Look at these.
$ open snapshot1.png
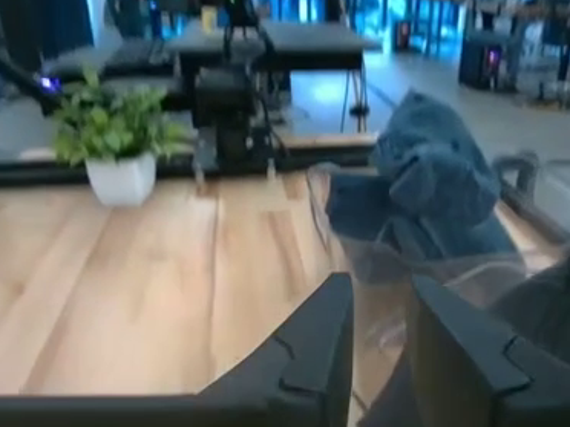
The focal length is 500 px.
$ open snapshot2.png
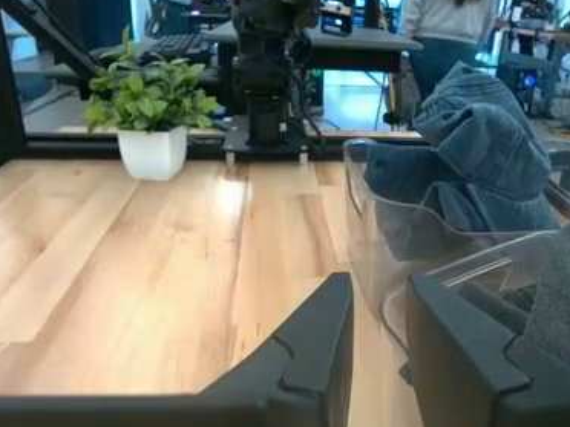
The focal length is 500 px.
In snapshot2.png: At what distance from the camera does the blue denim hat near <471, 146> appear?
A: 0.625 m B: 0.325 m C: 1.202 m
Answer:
B
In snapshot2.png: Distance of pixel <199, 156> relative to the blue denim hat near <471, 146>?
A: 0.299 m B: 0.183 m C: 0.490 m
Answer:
C
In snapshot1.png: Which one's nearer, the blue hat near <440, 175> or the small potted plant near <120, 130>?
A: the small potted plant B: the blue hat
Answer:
B
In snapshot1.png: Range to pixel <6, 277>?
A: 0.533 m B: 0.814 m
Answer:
A
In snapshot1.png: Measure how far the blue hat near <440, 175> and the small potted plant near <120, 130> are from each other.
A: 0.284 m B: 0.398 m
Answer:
B
